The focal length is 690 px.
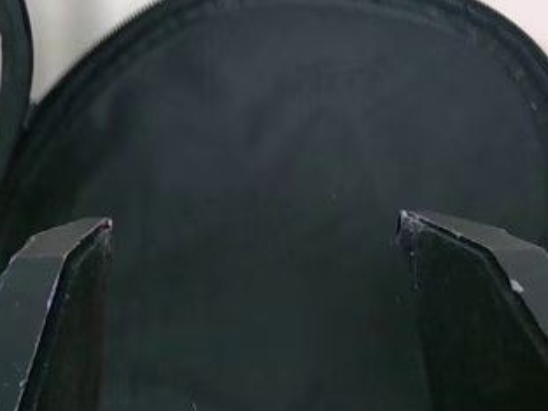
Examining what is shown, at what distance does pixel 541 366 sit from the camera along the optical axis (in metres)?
0.071

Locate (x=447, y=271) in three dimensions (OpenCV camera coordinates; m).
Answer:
(0.021, 0.008, 0.092)

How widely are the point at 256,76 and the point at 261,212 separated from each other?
4.9cm

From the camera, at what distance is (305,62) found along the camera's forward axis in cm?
23.3

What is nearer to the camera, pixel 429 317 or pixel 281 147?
pixel 429 317

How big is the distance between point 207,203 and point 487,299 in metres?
0.144

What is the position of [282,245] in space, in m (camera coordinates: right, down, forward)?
(0.002, 0.012, 0.209)

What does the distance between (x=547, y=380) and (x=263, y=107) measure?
16.7 cm

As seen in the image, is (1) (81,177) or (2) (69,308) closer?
(2) (69,308)

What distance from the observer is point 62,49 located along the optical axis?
9.75 inches

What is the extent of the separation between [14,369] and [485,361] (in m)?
0.051

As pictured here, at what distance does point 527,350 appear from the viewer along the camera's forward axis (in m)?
0.073

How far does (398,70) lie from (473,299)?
0.506ft

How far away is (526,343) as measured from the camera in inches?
2.90

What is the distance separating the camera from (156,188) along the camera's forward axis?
0.220m

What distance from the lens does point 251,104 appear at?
0.751 feet

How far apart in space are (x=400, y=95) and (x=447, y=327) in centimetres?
14.2

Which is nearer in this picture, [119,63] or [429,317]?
[429,317]

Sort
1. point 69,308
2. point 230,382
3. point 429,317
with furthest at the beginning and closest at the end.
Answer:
point 230,382
point 429,317
point 69,308

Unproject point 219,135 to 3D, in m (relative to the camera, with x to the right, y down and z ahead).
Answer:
(-0.018, -0.023, 0.226)

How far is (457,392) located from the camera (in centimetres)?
8.9

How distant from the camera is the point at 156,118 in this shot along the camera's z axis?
9.03 inches

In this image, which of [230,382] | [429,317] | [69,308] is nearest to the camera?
[69,308]
